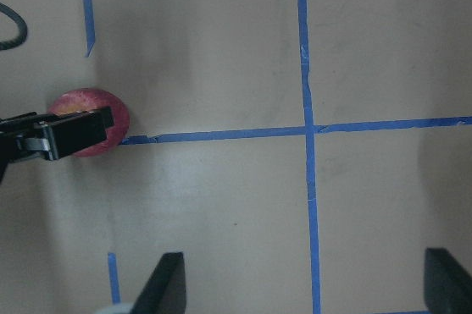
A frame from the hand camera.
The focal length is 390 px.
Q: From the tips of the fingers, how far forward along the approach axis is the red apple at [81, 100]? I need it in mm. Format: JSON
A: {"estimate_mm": 255}
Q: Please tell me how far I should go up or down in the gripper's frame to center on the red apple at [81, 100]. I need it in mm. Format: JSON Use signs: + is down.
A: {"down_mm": -48}
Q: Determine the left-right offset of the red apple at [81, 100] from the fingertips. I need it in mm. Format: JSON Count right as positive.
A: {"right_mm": -211}
